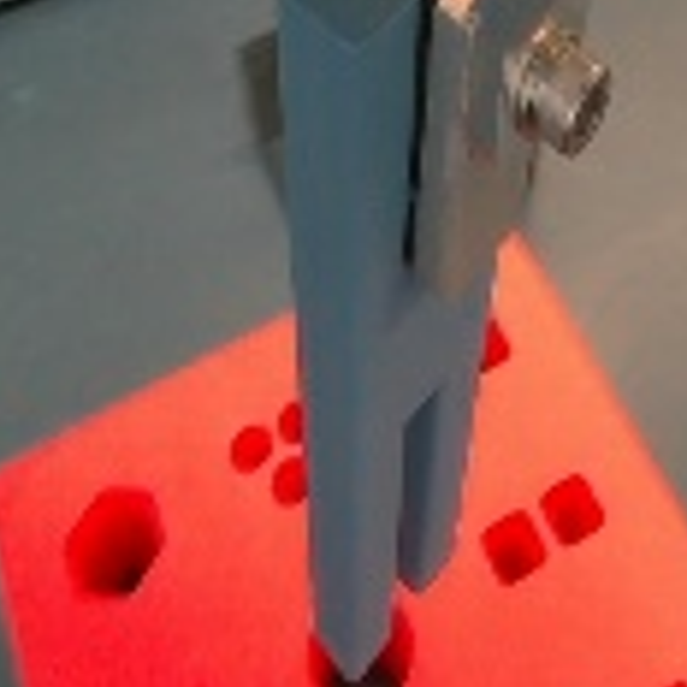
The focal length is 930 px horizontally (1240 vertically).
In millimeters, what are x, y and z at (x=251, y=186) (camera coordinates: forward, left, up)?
(476, 47, 60)

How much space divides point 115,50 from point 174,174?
86mm

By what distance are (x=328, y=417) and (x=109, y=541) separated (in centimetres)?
21.2

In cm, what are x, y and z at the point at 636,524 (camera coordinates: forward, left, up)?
(32.8, -10.4, -4.8)

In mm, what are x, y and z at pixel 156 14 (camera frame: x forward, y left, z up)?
(539, 108, 142)

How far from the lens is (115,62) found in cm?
52.3

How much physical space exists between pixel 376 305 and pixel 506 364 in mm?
220

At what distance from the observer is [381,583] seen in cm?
20.6

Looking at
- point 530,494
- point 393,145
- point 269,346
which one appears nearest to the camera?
point 393,145

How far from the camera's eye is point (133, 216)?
470 millimetres

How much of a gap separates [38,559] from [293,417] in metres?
0.101

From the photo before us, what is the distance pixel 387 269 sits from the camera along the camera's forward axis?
0.480 ft

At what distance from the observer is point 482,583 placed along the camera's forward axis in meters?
0.319

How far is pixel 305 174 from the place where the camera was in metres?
0.137

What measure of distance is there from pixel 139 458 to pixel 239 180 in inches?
6.39

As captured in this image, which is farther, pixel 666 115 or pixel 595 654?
pixel 666 115

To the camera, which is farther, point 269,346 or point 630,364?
point 630,364

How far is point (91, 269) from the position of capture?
1.495ft

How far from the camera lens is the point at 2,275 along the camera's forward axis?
456 millimetres

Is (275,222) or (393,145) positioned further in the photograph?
(275,222)

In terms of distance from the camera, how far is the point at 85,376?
427 mm

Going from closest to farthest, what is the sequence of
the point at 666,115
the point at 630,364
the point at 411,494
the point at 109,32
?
the point at 411,494
the point at 630,364
the point at 666,115
the point at 109,32

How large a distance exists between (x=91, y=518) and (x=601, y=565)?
0.184 m
